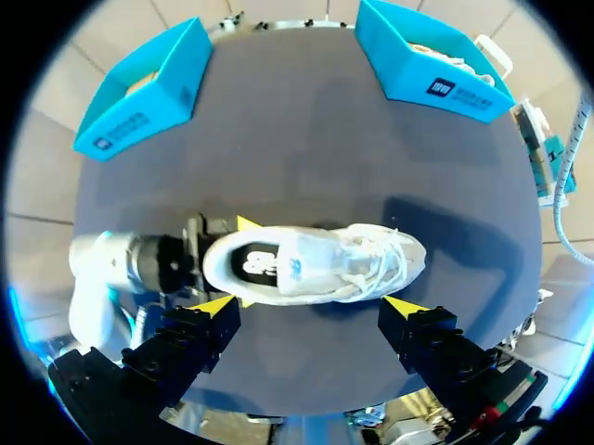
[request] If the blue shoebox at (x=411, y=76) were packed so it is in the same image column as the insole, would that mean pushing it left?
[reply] Yes
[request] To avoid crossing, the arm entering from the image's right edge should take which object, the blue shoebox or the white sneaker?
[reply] The blue shoebox
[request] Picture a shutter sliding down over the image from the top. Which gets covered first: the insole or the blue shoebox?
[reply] The blue shoebox
